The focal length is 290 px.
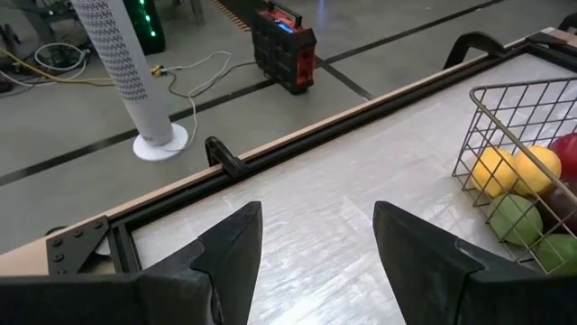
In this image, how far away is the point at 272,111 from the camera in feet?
5.98

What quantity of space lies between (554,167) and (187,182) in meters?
0.46

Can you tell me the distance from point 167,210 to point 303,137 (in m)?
0.21

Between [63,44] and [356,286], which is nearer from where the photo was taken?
[356,286]

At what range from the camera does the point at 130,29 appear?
113.5cm

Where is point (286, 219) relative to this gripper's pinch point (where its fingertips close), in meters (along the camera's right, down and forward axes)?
(-0.017, 0.049, 0.255)

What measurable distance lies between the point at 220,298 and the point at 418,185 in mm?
387

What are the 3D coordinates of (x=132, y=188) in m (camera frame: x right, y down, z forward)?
(-0.754, 0.108, 1.380)

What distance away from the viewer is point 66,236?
332mm

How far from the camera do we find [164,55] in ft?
7.38

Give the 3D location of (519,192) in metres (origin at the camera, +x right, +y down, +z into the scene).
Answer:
(0.280, 0.033, 0.355)

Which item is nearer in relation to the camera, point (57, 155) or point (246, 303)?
point (246, 303)

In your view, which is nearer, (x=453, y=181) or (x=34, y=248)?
(x=34, y=248)

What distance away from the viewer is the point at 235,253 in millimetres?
72

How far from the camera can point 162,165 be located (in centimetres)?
147.7

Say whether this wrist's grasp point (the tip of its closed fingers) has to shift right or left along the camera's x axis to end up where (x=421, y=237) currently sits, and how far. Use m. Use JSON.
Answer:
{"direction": "right", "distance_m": 0.023}

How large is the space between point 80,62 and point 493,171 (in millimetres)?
2544

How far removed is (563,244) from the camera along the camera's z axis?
0.29 meters

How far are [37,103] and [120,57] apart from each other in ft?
3.63

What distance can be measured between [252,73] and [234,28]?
767 mm

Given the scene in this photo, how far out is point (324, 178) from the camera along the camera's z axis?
407mm

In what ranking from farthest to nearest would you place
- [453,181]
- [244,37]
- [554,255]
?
[244,37] > [453,181] > [554,255]

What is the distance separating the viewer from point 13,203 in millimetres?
1307

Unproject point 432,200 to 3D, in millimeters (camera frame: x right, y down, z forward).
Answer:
(186, 47, 384)

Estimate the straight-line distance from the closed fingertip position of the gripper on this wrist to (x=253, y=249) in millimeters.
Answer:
31

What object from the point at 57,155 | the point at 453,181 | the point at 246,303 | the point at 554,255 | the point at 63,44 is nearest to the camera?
the point at 246,303

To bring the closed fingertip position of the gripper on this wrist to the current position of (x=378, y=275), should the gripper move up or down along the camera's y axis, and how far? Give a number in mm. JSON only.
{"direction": "down", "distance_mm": 102}
